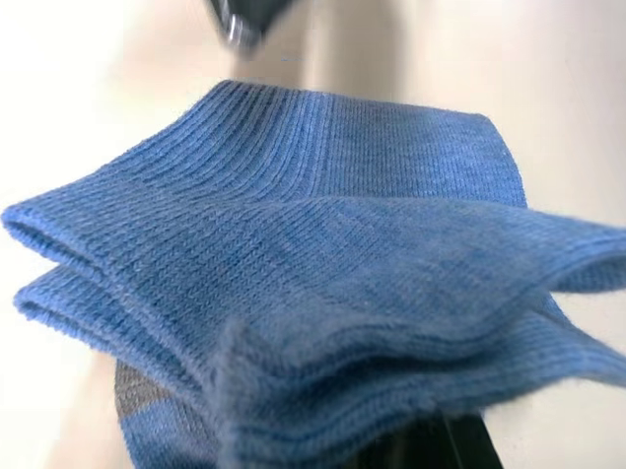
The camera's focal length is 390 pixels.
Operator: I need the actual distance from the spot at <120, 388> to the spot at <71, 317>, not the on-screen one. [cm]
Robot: 3.4 cm.
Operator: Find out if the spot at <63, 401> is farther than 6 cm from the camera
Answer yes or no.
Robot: Yes.
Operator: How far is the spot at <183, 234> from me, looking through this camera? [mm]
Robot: 76 mm.
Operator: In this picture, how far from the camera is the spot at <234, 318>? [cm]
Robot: 6.7 cm.
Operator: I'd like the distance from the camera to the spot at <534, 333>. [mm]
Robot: 71 mm.
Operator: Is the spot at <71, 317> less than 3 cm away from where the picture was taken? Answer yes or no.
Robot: No.
